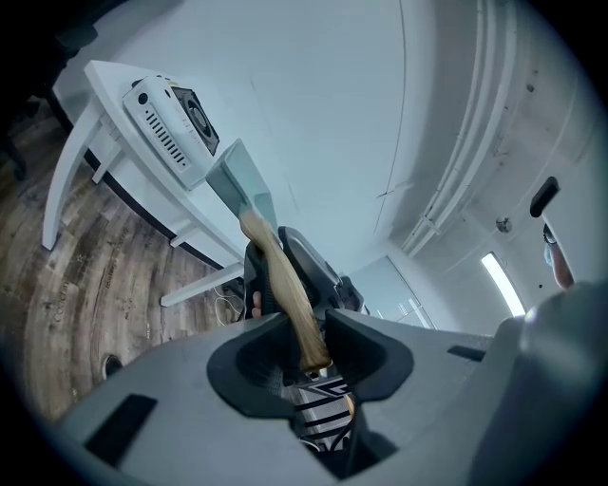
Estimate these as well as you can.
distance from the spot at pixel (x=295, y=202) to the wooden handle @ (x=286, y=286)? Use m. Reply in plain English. Straight-line distance, the spot at pixel (x=295, y=202) to the wooden handle @ (x=286, y=286): 1.16 m.
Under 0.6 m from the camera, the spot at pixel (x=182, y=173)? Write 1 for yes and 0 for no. 1
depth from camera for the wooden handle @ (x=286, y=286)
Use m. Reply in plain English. The wooden handle @ (x=286, y=286) lies at roughly 0.10 m from the camera.
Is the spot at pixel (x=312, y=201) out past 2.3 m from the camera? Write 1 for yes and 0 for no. 0
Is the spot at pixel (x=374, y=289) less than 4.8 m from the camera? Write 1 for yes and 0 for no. 1
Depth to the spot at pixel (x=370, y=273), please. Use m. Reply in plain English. Relative to the camera, the spot at pixel (x=370, y=273) sits at a depth of 2.49 m.
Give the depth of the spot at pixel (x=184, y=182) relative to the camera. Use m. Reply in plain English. The spot at pixel (x=184, y=182) sits 0.26 m from the camera.
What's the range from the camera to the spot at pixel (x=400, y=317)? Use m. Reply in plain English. From where the picture was taken, the spot at pixel (x=400, y=317) is about 1.98 m away.
